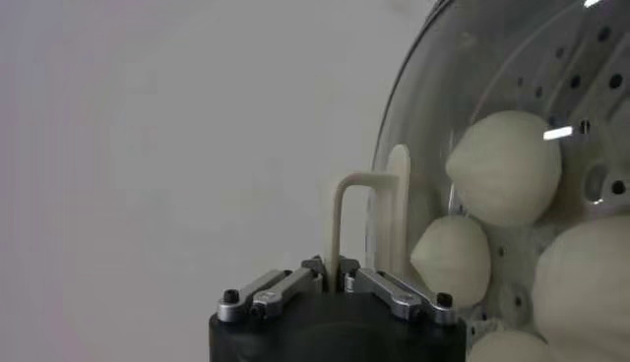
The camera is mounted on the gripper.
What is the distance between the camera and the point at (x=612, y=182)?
The depth is 0.163 metres.

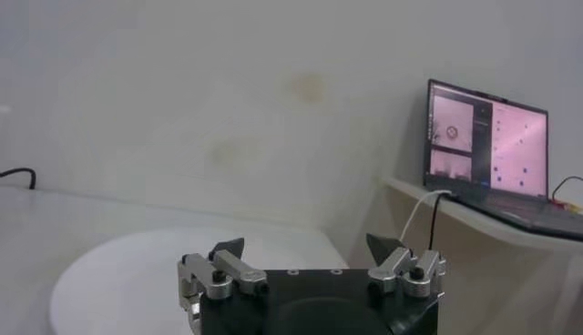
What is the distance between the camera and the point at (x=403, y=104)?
The depth is 0.744 metres.

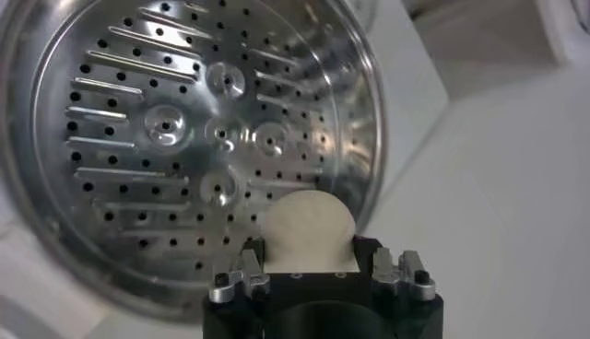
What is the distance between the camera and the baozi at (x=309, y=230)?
The depth is 0.216 metres.

